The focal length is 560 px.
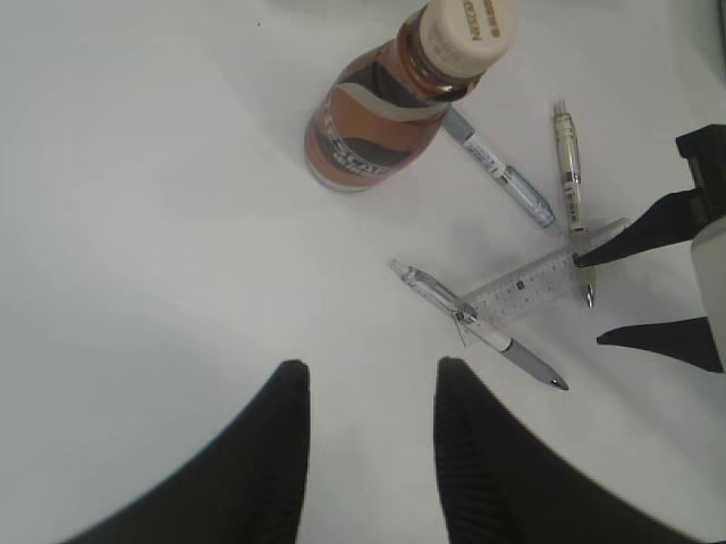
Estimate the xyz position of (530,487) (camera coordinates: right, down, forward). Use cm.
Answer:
(2.2, 3.0, 7.3)

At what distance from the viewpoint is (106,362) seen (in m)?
0.294

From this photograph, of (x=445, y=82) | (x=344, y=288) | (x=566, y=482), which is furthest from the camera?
(x=344, y=288)

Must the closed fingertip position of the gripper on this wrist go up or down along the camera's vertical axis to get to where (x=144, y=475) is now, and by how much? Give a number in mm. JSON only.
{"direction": "down", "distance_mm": 84}

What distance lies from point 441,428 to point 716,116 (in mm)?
479

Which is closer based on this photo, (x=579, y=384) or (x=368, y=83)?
(x=368, y=83)

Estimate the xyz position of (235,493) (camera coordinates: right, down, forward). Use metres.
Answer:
(-0.016, 0.030, 0.071)

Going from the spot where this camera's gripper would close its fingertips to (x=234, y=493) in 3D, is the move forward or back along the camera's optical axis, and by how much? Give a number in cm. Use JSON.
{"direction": "back", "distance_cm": 4.9}

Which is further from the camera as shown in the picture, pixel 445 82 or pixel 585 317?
pixel 585 317

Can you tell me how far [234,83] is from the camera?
336 millimetres

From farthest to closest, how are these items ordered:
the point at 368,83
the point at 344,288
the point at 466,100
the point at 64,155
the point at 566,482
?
the point at 466,100 → the point at 344,288 → the point at 64,155 → the point at 368,83 → the point at 566,482

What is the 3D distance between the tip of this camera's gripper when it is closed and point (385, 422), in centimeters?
23.2

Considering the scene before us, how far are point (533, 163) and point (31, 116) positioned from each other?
316 mm

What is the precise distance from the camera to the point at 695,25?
18.67 inches

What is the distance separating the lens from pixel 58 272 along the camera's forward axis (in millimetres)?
292

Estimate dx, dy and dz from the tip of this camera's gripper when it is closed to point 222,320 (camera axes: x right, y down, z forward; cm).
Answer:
(-8.2, 0.6, 19.6)

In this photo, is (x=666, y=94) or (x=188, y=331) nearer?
(x=188, y=331)

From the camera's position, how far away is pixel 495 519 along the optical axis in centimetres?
7.4

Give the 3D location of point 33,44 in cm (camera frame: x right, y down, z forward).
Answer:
(-17.7, -11.2, 30.2)

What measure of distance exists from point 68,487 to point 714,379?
1.456 feet

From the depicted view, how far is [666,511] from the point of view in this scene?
403 mm

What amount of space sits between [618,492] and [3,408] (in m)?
0.383

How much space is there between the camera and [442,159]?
0.377 meters

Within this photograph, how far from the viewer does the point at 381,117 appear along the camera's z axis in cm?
25.1

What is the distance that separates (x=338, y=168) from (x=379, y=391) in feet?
0.454

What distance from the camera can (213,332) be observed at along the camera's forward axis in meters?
0.314

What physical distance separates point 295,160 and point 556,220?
0.193 m
